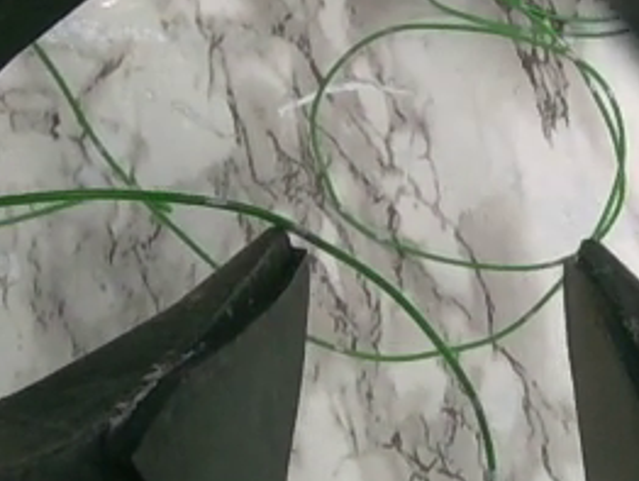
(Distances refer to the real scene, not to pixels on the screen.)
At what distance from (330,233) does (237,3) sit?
0.072m

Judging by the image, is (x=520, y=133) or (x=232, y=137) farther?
(x=520, y=133)

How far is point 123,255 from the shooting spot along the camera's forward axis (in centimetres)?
26.2

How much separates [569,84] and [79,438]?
10.15 inches

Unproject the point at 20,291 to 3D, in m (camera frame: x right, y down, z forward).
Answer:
(-0.073, 0.012, 0.254)

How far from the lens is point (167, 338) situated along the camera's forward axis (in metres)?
0.107

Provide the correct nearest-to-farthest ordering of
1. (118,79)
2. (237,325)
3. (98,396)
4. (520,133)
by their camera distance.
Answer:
(98,396), (237,325), (118,79), (520,133)

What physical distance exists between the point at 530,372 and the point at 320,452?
6.8 cm

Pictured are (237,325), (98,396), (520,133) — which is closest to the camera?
(98,396)

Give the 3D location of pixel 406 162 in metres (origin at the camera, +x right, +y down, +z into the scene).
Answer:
(0.026, -0.024, 0.288)

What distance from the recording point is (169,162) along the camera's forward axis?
0.882 feet

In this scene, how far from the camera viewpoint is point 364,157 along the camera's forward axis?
284 millimetres

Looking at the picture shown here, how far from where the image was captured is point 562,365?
29.1cm

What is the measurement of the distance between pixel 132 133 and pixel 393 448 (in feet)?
0.367

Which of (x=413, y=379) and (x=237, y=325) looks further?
(x=413, y=379)

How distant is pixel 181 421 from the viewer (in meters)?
0.095

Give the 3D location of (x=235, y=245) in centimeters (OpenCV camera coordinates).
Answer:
(-2.2, 0.1, 27.0)

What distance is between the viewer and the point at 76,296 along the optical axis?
25.7 centimetres

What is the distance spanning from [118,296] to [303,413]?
58 mm

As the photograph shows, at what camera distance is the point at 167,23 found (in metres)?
0.274

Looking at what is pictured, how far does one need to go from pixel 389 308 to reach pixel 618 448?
178 mm

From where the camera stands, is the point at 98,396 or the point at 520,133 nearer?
the point at 98,396

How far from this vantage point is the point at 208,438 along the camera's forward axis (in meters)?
0.103
